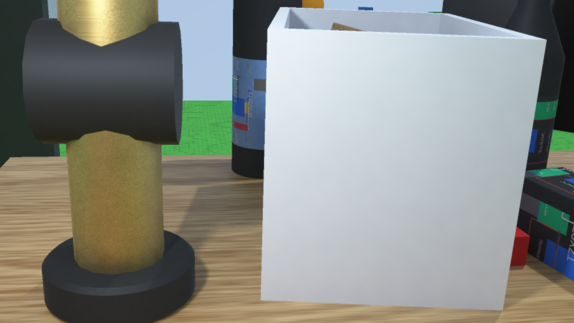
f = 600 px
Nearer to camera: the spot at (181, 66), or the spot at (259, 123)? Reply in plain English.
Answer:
The nearer to the camera, of the spot at (181, 66) and the spot at (259, 123), is the spot at (181, 66).
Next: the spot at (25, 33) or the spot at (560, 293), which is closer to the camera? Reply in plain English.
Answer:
Depth-wise, of the spot at (25, 33) and the spot at (560, 293), the nearer is the spot at (560, 293).
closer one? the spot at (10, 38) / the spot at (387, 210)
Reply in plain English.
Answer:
In the depth comparison of the spot at (10, 38) and the spot at (387, 210), the closer one is the spot at (387, 210).
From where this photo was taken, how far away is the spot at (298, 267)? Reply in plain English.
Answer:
From where the picture was taken, the spot at (298, 267) is about 489 millimeters away.
